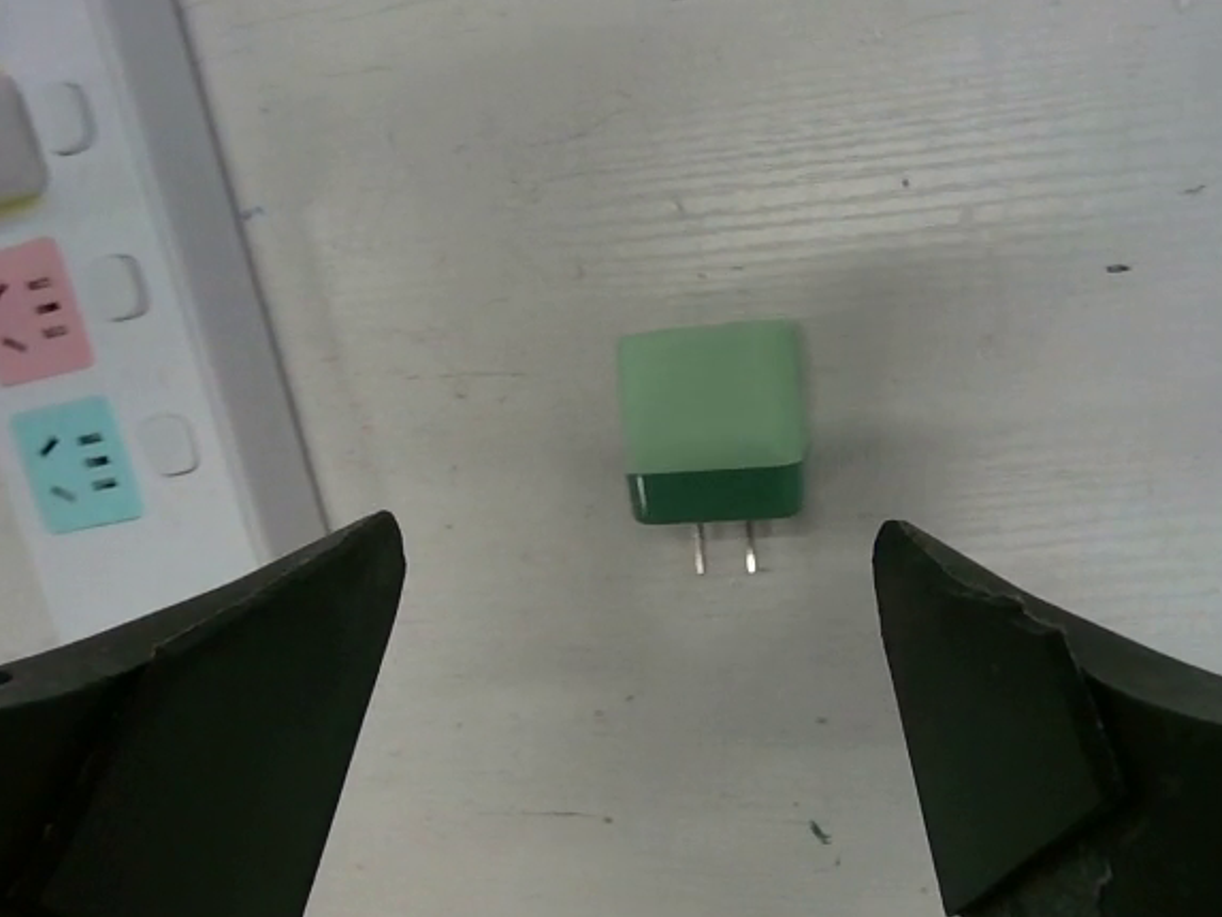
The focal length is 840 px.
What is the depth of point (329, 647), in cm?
12.1
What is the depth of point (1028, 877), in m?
0.09
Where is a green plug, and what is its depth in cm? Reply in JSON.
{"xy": [715, 404], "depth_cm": 18.7}
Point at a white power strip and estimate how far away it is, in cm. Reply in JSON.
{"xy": [141, 423], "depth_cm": 21.6}
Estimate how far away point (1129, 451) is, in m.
0.20
